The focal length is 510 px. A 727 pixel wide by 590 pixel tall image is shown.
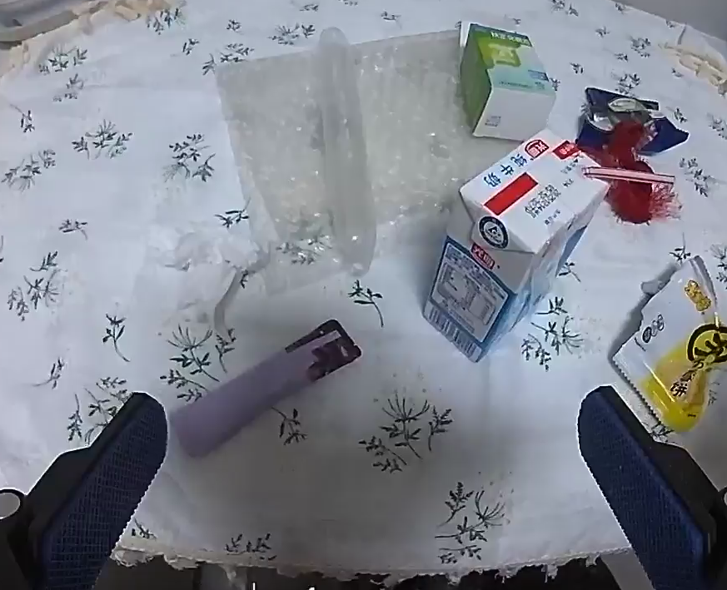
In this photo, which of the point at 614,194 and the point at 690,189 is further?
the point at 690,189

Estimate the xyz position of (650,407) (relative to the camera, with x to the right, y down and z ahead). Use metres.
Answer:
(0.169, 0.069, 0.265)

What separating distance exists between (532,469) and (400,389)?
0.273 ft

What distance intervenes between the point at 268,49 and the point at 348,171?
0.148m

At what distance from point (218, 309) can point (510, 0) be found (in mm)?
433

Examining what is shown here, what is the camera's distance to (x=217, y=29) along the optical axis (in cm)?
38.7

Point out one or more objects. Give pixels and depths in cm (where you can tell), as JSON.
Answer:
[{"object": "bubble wrap", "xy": [326, 138], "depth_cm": 33.5}, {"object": "blue wrapper", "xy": [629, 121], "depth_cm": 33.3}, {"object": "purple lighter", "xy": [263, 400], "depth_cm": 25.6}, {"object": "green box", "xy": [505, 80], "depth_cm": 30.3}, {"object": "milk carton", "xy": [513, 246], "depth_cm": 18.9}, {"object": "red net", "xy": [642, 188]}]

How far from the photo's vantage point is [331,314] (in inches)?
11.06

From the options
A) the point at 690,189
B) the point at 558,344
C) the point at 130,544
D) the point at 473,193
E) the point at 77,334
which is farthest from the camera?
the point at 690,189

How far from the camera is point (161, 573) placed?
0.569 metres

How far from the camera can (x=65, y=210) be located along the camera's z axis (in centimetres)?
29.4

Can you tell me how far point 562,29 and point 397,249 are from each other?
13.14 inches

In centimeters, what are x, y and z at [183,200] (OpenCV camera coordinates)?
(-11.4, -5.9, 30.6)

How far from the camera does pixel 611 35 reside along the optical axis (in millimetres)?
455

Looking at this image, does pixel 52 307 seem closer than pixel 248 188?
Yes

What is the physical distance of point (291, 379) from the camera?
0.261 m

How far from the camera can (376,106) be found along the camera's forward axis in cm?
34.9

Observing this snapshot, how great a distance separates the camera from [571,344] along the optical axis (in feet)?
0.934
